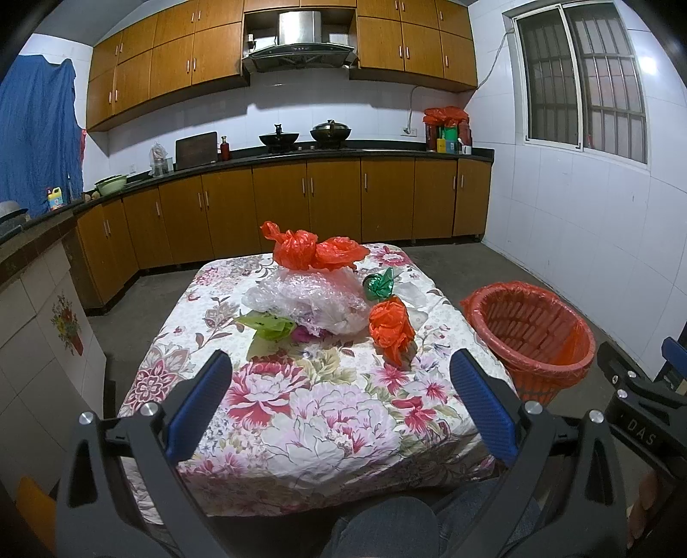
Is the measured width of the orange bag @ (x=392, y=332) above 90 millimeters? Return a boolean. False
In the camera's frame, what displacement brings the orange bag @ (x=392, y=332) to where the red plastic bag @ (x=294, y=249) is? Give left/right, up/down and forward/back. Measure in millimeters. left 136, up 115, forward 54
